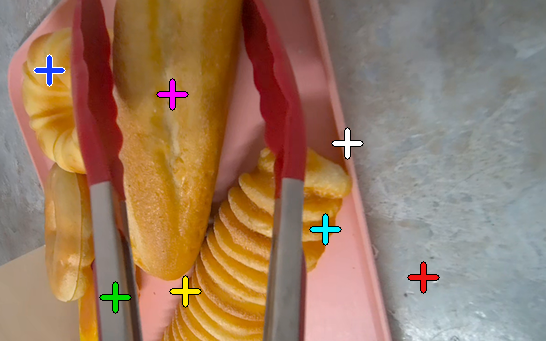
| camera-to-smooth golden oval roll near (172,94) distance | 0.130 meters |
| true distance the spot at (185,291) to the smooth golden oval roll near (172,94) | 0.126 meters |
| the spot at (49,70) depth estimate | 0.166 meters |
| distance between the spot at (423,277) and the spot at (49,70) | 0.228 meters |
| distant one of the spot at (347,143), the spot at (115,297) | the spot at (347,143) |
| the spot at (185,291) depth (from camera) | 0.196 meters |
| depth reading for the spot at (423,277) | 0.163 meters |
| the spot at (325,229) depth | 0.151 meters |
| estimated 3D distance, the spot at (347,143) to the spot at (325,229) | 0.038 meters |
